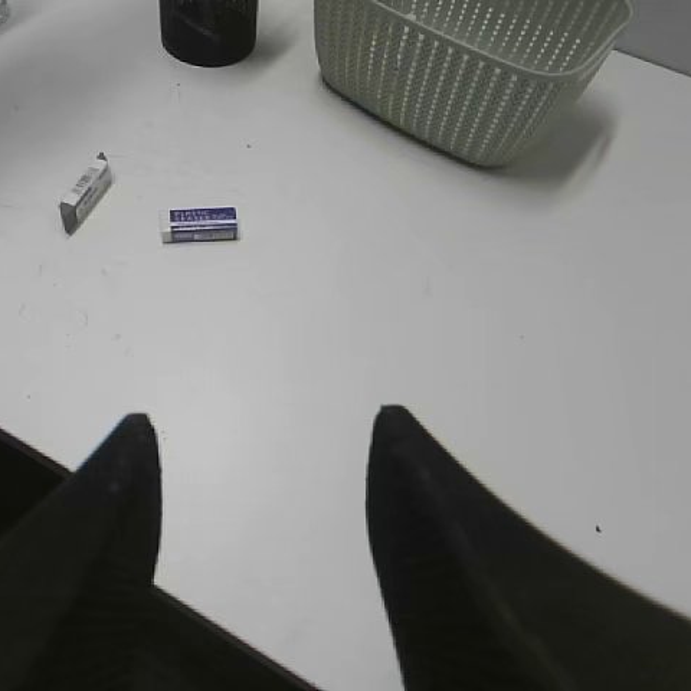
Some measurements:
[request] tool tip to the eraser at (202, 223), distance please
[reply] 33.2 cm
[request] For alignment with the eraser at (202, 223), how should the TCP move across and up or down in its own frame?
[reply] left 3.5 cm, then down 5.4 cm
